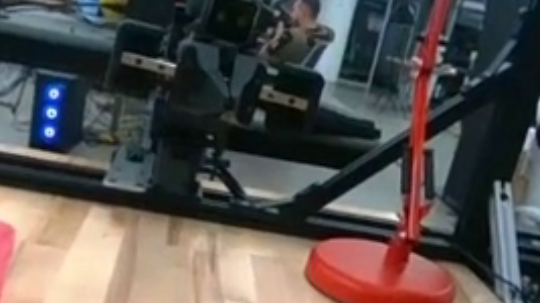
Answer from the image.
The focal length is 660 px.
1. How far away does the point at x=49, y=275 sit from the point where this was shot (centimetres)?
42.6
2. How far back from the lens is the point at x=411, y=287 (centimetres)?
49.2
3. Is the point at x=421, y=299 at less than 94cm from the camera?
yes
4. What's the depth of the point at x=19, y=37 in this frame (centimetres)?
80.0
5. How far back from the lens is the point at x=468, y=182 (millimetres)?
736
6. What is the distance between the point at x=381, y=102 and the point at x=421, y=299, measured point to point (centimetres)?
304.0
